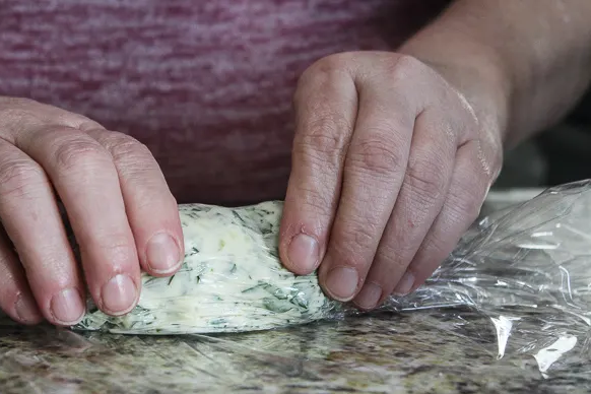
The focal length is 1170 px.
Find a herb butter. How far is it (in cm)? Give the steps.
Position in the image: (222, 280)
Endpoints: (76, 327), (314, 274)
Apparent size = √((314 - 76)² + (327 - 274)²) = 244 px
Physical size ≈ 8.3 cm
Distance = focal length × physical size / apparent size = 1170 × 8.3 / 244 = 39.8 cm
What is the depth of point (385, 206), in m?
0.400
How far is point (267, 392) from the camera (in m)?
0.348
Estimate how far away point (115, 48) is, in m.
0.543
